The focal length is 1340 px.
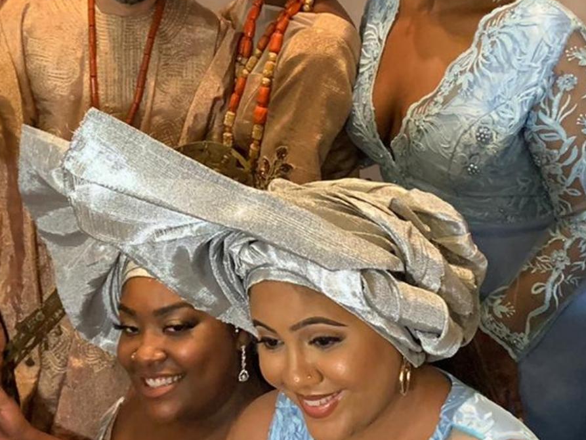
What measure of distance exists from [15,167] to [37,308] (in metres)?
0.29

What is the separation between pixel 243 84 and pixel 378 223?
0.83 meters

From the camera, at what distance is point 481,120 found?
8.39 ft

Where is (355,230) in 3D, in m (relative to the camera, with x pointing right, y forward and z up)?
(0.09, 1.93, -0.01)

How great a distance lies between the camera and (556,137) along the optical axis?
255 cm

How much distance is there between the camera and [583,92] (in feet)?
8.32

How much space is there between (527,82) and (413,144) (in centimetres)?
25

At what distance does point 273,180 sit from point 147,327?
0.33 meters

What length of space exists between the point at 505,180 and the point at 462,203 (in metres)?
0.10

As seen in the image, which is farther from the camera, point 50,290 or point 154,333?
point 50,290

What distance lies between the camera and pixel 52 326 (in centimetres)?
269

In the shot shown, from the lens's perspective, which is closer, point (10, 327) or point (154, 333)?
point (154, 333)

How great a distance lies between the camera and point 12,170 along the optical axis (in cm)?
269

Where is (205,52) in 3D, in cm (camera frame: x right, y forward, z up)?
(-18, 275, 35)

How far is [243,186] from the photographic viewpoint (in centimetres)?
188

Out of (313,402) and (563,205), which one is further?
(563,205)

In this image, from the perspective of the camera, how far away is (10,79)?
2680 millimetres

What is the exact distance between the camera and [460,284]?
1.98 m

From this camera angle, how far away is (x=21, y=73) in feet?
8.88

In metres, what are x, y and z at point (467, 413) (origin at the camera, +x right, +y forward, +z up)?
(0.25, 1.96, -0.27)

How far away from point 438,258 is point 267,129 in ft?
2.58
